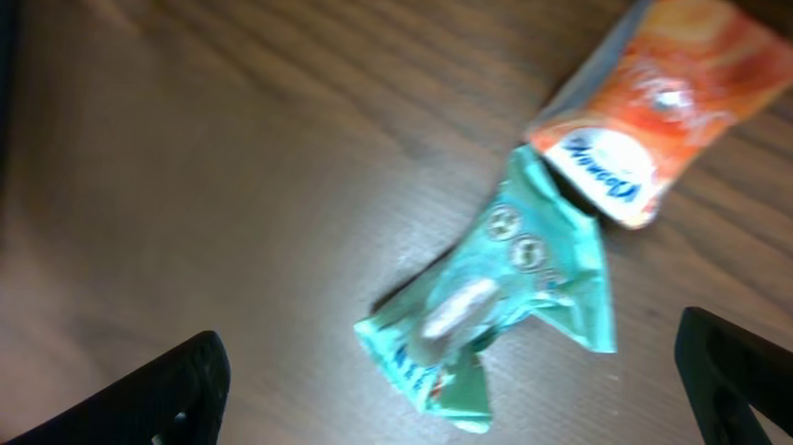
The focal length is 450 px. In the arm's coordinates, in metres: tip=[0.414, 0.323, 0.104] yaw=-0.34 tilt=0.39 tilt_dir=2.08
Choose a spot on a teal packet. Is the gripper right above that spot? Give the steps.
Teal packet: at (522, 270)
Where the gripper would land: (498, 257)
Gap right in the picture ≈ 0.009 m
Gap up in the picture ≈ -0.003 m
Picture right, in the arm's axes = (cos(yaw), sin(yaw)) = (cos(-0.34), sin(-0.34)) = (0.943, -0.333)
Picture up, in the arm's axes = (-sin(yaw), cos(yaw)) = (0.333, 0.943)
Move = gap right * picture right + gap up * picture up = 0.009 * (0.943, -0.333) + (-0.003) * (0.333, 0.943) = (0.007, -0.006) m
Target = tip + move = (0.414, 0.323) + (0.007, -0.006) = (0.421, 0.317) m
Length of the move = sqrt(0.007^2 + (-0.006)^2) = 0.009 m
Lined up (within 0.02 m)? 0.009 < 0.02, so yes
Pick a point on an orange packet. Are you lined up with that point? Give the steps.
Orange packet: at (687, 68)
Where the gripper would land: (498, 257)
Gap right in the picture ≈ 0.056 m
Gap up in the picture ≈ 0.066 m
Picture right, in the arm's axes = (cos(yaw), sin(yaw)) = (cos(-0.34), sin(-0.34)) = (0.943, -0.333)
Picture up, in the arm's axes = (-sin(yaw), cos(yaw)) = (0.333, 0.943)
Move = gap right * picture right + gap up * picture up = 0.056 * (0.943, -0.333) + 0.066 * (0.333, 0.943) = (0.075, 0.044) m
Target = tip + move = (0.414, 0.323) + (0.075, 0.044) = (0.489, 0.367) m
Length of the move = sqrt(0.075^2 + 0.044^2) = 0.087 m
Lined up (within 0.02 m)? 0.087 >= 0.02, so no
